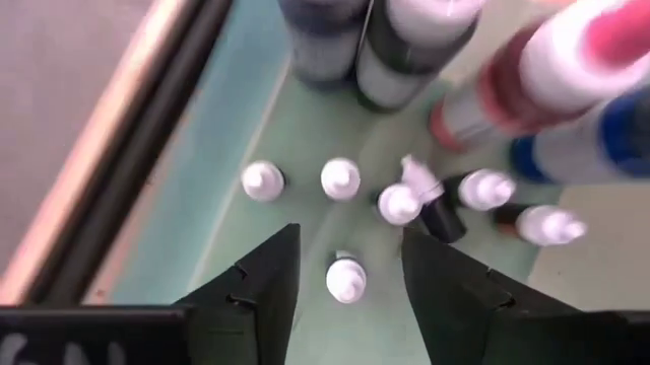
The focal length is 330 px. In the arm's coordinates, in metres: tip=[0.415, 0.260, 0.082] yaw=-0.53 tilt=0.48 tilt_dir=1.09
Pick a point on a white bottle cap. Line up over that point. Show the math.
White bottle cap: at (339, 173)
Going straight down, the gripper lands at: (350, 237)
Error right in the picture: about -0.005 m
Error up in the picture: about 0.027 m
Picture right, in the arm's axes = (cos(yaw), sin(yaw)) = (cos(-0.53), sin(-0.53)) = (0.863, -0.506)
Picture up, in the arm's axes = (-sin(yaw), cos(yaw)) = (0.506, 0.863)
Move = error right * picture right + error up * picture up = -0.005 * (0.863, -0.506) + 0.027 * (0.506, 0.863) = (0.009, 0.026) m
Target = tip + move = (0.415, 0.260) + (0.009, 0.026) = (0.424, 0.286) m
Distance to move = sqrt(0.009^2 + 0.026^2) = 0.028 m
Already lined up (within 0.02 m)? 0.028 >= 0.02, so no
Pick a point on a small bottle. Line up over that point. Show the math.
Small bottle: at (544, 224)
Going straight down, the gripper lands at: (350, 237)
Error right in the picture: about 0.083 m
Error up in the picture: about 0.006 m
Picture right, in the arm's axes = (cos(yaw), sin(yaw)) = (cos(-0.53), sin(-0.53)) = (0.863, -0.506)
Picture up, in the arm's axes = (-sin(yaw), cos(yaw)) = (0.506, 0.863)
Move = error right * picture right + error up * picture up = 0.083 * (0.863, -0.506) + 0.006 * (0.506, 0.863) = (0.075, -0.037) m
Target = tip + move = (0.415, 0.260) + (0.075, -0.037) = (0.490, 0.223) m
Distance to move = sqrt(0.075^2 + (-0.037)^2) = 0.084 m
Already lined up (within 0.02 m)? 0.084 >= 0.02, so no
